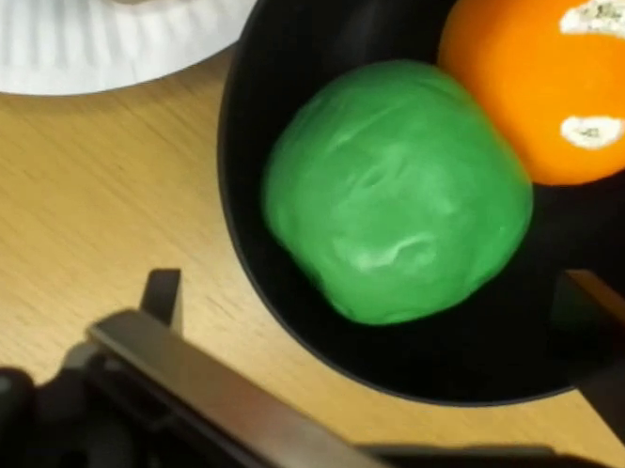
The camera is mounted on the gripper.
The real width of the apple seen at (x=397, y=193) is roughly 67 mm.
The z-distance from the camera to the apple seen at (x=397, y=193) is 186 mm.
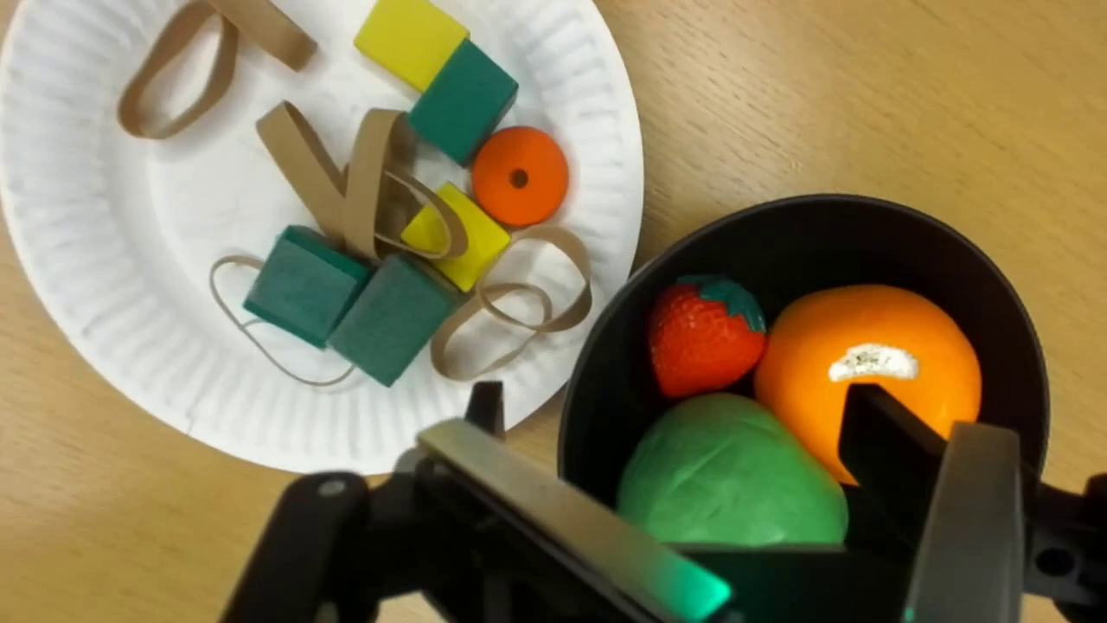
The z-distance from the camera to the small red strawberry seen at (x=703, y=341) is 222 mm.
